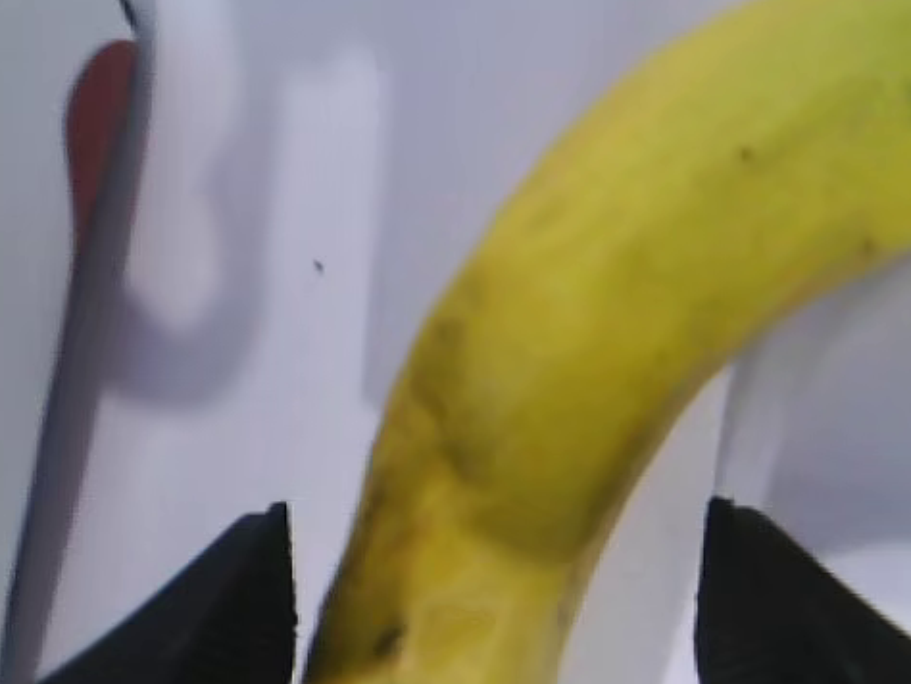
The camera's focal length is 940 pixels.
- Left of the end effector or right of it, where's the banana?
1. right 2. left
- 1.
